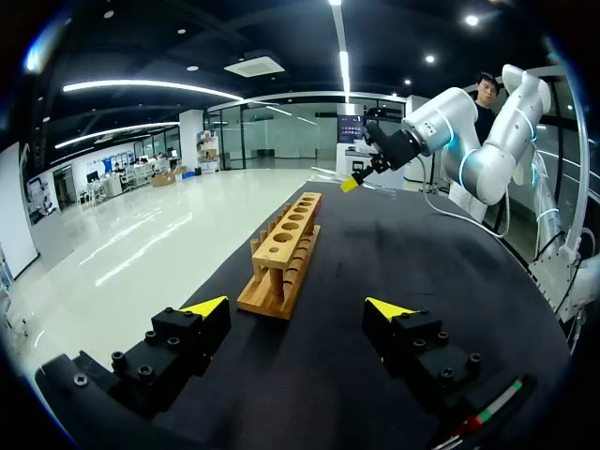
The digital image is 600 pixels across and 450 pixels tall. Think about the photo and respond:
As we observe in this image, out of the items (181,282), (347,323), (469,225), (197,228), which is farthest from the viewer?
(197,228)

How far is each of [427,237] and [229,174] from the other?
5883 millimetres

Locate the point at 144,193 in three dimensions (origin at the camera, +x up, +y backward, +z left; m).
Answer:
(1.045, -4.358, 4.729)

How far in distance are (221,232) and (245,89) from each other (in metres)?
4.50

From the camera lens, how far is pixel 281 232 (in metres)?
0.25

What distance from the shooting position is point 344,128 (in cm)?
444.1

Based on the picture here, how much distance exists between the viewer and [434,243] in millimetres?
379

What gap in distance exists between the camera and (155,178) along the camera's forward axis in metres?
4.74

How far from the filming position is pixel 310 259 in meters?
0.34

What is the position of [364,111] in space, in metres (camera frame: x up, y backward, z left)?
(3.512, -4.944, -1.769)

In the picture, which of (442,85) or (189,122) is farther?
(189,122)

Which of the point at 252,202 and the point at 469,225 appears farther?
the point at 252,202

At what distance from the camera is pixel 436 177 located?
409.6cm

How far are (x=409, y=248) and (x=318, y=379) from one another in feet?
1.03

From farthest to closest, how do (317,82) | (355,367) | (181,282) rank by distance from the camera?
(317,82), (181,282), (355,367)

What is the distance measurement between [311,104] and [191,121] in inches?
159.89

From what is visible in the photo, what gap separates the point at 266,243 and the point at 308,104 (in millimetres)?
6618

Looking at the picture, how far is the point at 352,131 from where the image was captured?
442.3 centimetres

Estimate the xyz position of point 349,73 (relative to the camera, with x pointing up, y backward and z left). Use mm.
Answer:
(3626, -3472, -1036)

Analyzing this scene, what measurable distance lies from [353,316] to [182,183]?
6287 millimetres

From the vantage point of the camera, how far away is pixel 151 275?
4.885 ft

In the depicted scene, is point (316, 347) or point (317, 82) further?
point (317, 82)

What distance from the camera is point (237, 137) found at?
5889 millimetres
